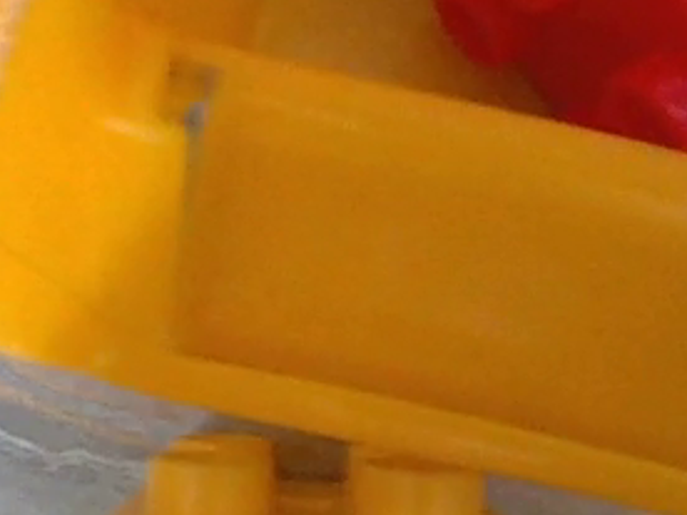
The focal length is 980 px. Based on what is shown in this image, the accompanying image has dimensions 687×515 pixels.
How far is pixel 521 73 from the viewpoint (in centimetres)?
9.7

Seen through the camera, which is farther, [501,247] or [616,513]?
[616,513]

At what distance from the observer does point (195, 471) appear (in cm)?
7.1

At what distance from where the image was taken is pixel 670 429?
61 millimetres

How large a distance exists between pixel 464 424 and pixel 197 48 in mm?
29

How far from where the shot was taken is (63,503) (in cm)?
9.5

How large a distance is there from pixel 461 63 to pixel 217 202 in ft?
0.16

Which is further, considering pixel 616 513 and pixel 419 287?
pixel 616 513

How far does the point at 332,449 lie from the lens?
0.09 metres

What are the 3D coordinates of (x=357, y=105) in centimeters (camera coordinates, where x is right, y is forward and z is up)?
(0.1, 5.2, 0.8)

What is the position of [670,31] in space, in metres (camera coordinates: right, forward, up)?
(0.023, 0.069, 0.016)

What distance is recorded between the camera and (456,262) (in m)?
0.06

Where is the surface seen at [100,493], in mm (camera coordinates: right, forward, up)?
(-24, 96, -24)

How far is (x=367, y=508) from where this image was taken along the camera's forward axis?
0.07m

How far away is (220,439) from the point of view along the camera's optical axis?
0.08 meters

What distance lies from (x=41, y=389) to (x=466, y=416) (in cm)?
5.1

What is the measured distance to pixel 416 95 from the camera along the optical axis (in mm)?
54

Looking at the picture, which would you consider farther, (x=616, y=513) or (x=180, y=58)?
(x=616, y=513)
